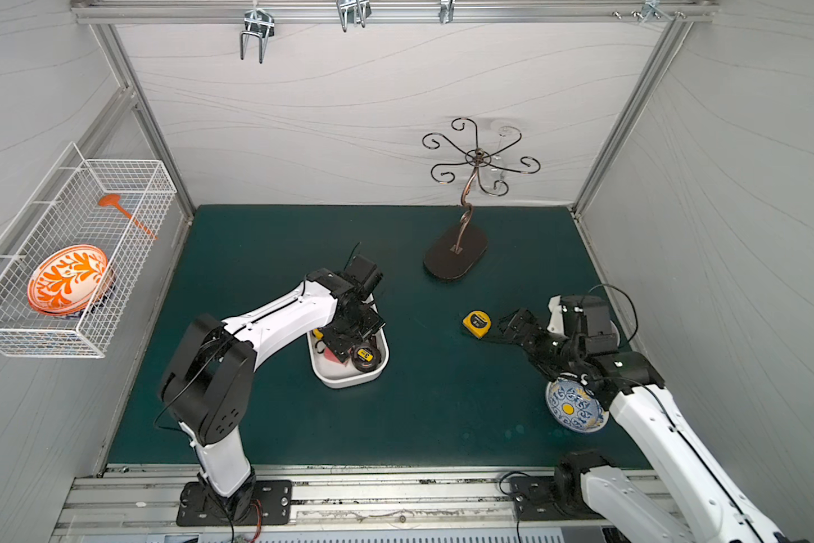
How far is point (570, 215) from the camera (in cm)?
124.0
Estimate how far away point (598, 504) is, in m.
0.614
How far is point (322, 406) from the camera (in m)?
0.861
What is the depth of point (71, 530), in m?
0.719
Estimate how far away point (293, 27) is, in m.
0.870
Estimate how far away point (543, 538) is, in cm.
72.0
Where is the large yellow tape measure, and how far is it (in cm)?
(476, 322), 96.9 cm
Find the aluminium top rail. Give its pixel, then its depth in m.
(248, 14), 0.797 m
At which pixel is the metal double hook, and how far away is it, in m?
(258, 21), 0.796 m
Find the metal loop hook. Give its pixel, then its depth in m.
(353, 5), 0.782 m
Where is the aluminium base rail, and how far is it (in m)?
(98, 501), 0.761 m
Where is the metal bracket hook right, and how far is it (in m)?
(652, 6), 0.783 m
